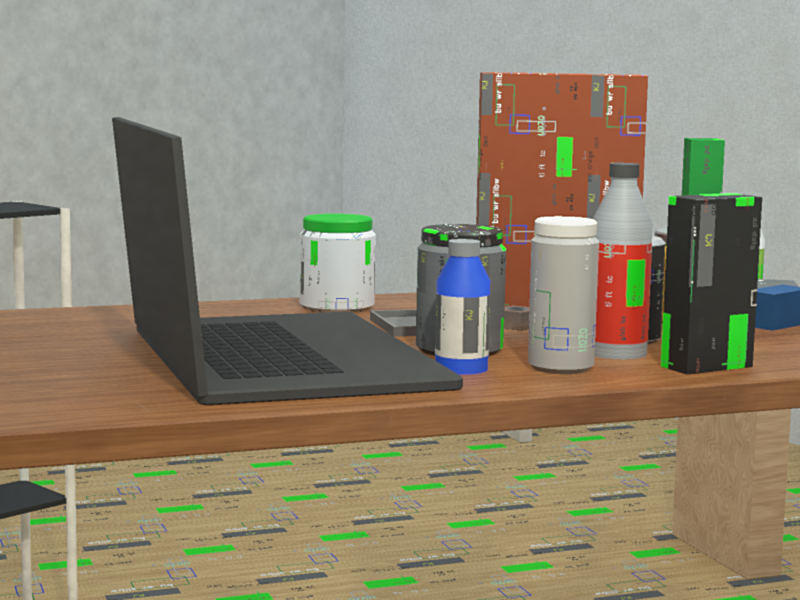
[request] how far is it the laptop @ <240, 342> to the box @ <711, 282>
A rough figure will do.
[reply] 46cm
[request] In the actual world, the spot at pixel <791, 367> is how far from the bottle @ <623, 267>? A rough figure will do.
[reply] 19cm
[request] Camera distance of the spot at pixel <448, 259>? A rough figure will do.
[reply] 141cm
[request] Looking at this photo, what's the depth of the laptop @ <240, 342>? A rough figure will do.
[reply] 147cm
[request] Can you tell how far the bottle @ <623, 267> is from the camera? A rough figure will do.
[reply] 147cm
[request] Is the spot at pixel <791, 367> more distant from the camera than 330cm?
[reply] nope
